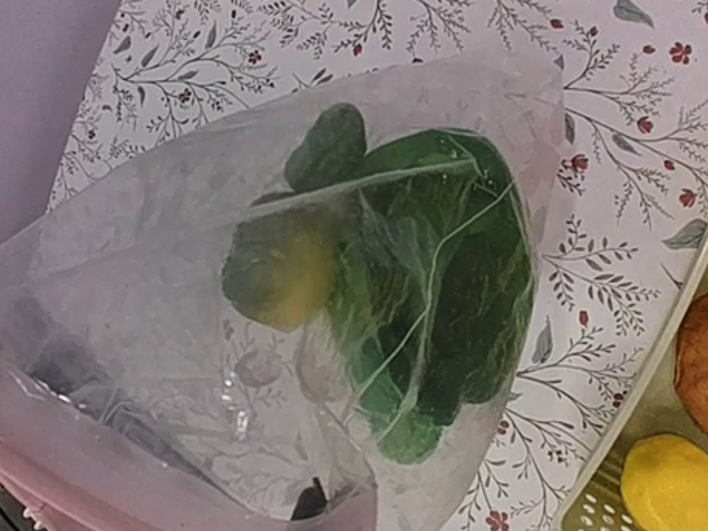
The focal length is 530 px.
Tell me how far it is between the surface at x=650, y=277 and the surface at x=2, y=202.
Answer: Approx. 72.7 centimetres
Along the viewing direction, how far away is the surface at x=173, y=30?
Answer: Approx. 50.9 centimetres
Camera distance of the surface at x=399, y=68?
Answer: Approx. 38.7 centimetres
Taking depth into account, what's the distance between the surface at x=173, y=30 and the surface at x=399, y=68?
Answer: Approx. 28.1 centimetres
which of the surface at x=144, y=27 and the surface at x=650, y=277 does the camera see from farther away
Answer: The surface at x=144, y=27
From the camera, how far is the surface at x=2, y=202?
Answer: Approx. 59.3 centimetres
